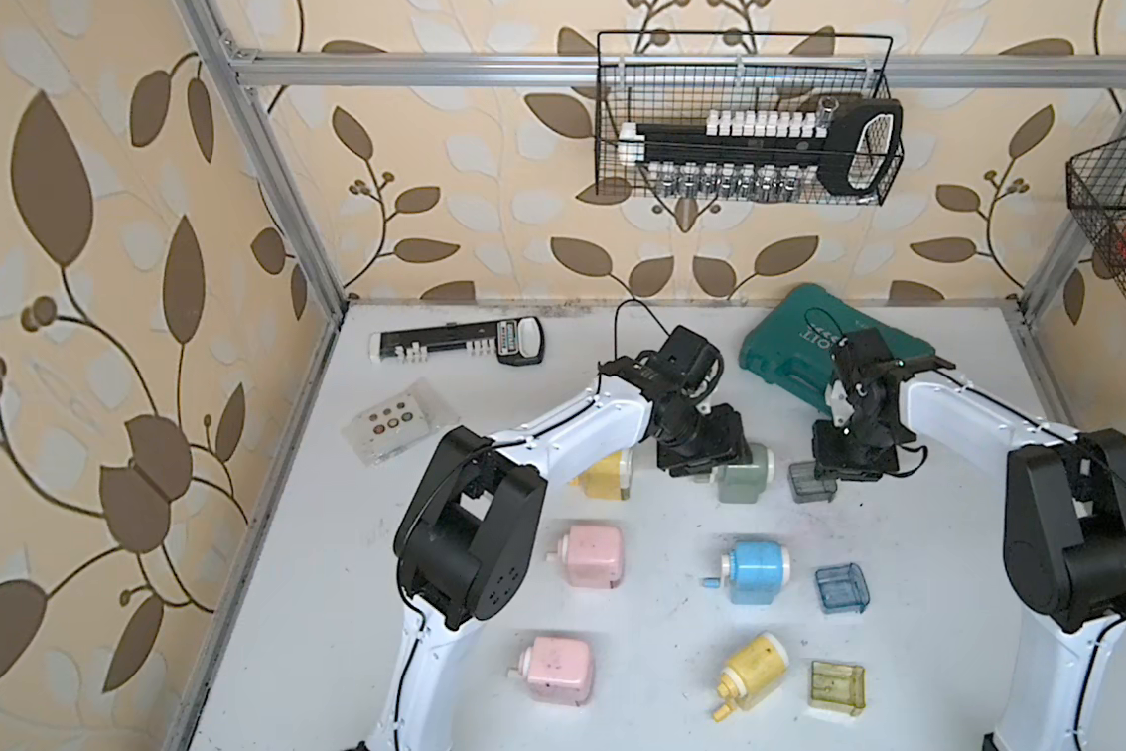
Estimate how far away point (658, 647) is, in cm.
88.1
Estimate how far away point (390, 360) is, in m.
1.15
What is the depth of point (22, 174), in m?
0.64
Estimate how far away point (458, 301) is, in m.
1.25
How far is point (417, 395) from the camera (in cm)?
108.4
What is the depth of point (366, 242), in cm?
117.6
